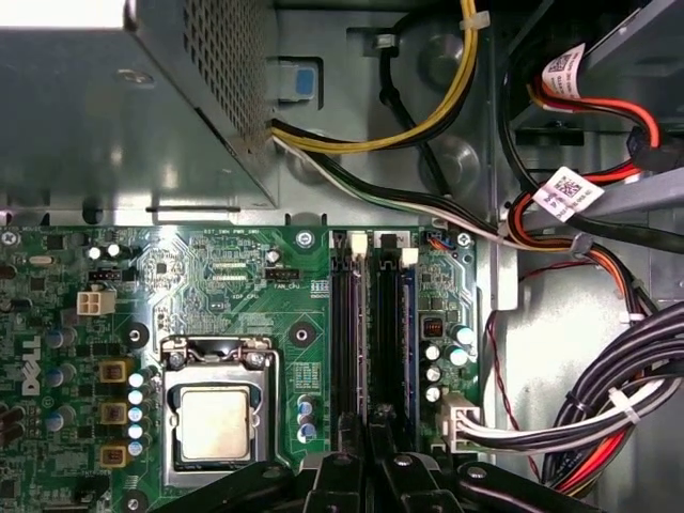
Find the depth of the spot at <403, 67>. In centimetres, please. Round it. about 21 cm
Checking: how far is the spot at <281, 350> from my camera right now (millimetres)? about 191 mm
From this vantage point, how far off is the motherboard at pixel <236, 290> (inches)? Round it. about 8 in
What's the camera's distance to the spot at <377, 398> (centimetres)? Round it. about 18 cm
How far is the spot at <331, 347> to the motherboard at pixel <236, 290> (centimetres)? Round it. about 5 cm
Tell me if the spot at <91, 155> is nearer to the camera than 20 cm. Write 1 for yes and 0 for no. 1
